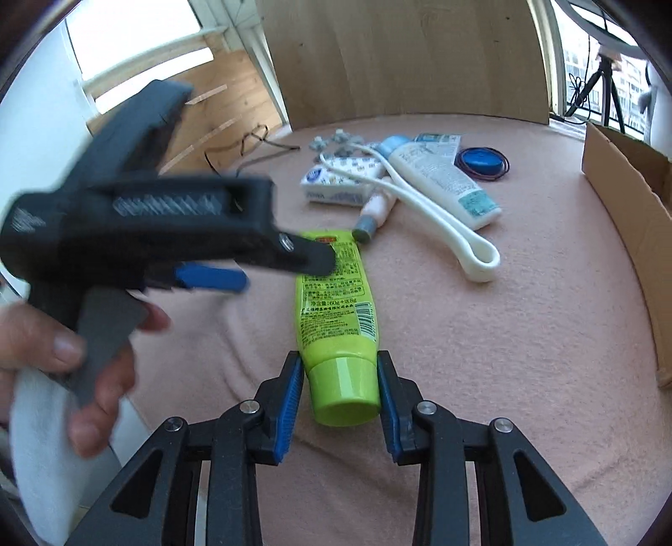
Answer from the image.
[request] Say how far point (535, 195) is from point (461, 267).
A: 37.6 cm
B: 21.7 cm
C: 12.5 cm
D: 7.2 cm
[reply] C
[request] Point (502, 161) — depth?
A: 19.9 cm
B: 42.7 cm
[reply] A
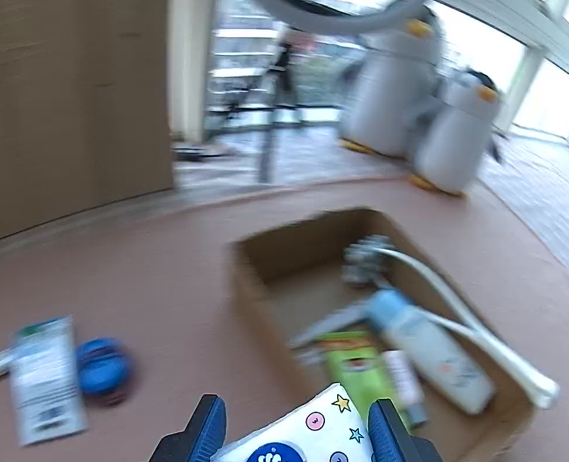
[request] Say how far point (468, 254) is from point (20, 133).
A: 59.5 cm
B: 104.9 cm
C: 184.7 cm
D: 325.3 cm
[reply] A
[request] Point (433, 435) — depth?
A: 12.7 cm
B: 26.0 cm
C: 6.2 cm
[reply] B
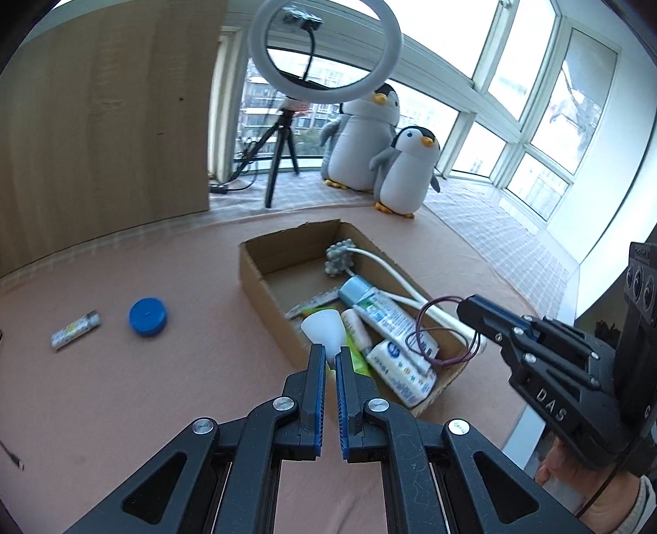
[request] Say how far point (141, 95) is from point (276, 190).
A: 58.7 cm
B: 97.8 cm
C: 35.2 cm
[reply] C
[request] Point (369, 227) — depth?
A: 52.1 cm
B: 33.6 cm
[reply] A
